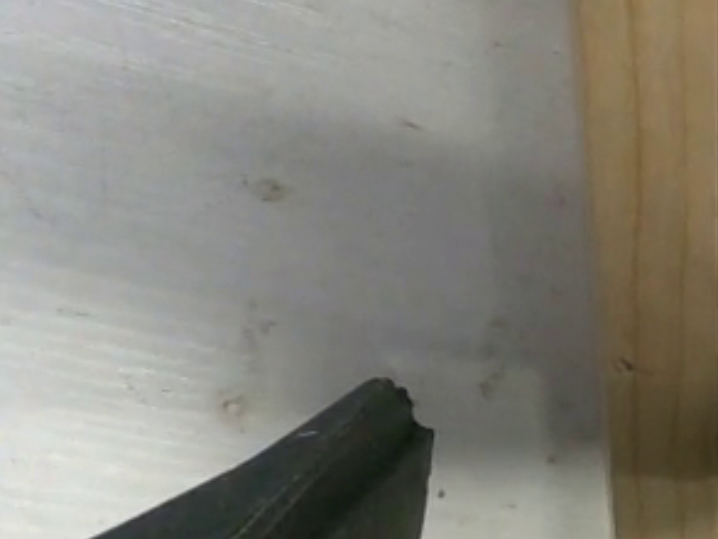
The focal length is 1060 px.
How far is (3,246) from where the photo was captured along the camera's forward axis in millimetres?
149

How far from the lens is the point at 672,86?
0.384 feet

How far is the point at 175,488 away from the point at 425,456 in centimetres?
4.1

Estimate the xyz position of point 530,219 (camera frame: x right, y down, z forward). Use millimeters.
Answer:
(23, -7, 139)

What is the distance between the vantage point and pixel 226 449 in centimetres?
16.4

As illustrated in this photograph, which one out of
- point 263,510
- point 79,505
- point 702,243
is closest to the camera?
point 263,510

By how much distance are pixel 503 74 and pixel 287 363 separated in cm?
5.3

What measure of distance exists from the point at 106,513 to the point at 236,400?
0.099ft

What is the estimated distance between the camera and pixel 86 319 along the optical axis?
0.505 feet

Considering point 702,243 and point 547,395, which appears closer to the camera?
point 702,243

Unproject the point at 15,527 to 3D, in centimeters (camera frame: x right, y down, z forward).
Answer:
(-5.0, 3.9, 17.5)

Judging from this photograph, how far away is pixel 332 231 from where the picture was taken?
143 millimetres

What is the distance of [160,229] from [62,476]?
46mm

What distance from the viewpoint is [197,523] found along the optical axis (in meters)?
0.10

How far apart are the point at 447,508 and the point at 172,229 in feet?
0.20

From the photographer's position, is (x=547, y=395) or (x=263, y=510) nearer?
(x=263, y=510)

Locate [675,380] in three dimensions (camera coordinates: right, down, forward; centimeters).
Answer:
(4.2, 1.5, 13.6)

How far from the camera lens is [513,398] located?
6.09 inches

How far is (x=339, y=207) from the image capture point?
14.1 cm

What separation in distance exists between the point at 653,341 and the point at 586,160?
0.03 m

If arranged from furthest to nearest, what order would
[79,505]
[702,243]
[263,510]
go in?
[79,505] > [702,243] > [263,510]

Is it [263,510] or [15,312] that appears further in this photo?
[15,312]

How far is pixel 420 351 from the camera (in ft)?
0.50
